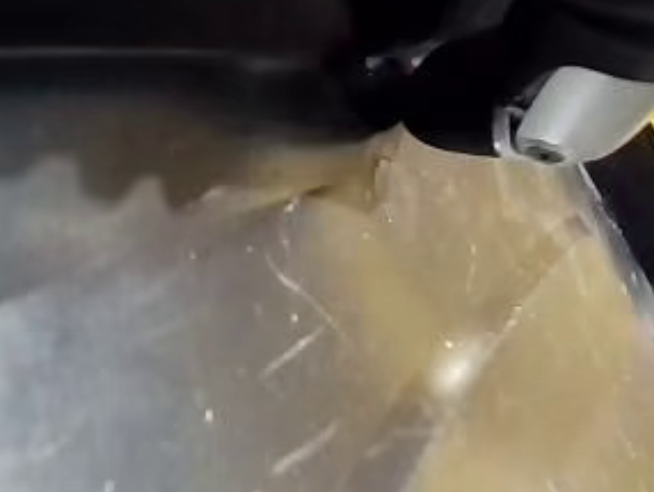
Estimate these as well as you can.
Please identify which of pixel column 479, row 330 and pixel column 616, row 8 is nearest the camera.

Pixel column 616, row 8

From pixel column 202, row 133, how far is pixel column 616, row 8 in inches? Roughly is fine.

2 in

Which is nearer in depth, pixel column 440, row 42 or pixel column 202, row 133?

Pixel column 202, row 133

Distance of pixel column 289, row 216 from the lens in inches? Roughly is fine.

4 in

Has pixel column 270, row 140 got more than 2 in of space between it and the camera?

Yep

